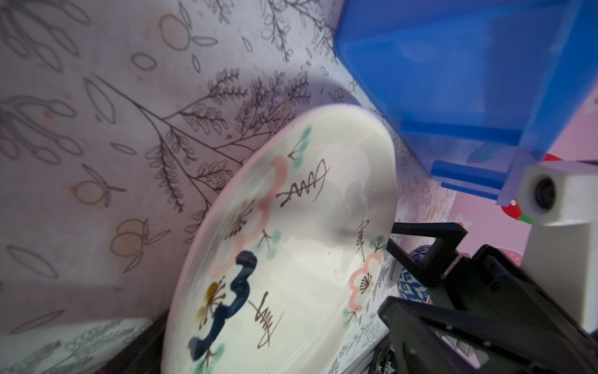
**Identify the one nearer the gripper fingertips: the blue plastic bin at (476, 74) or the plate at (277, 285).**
the plate

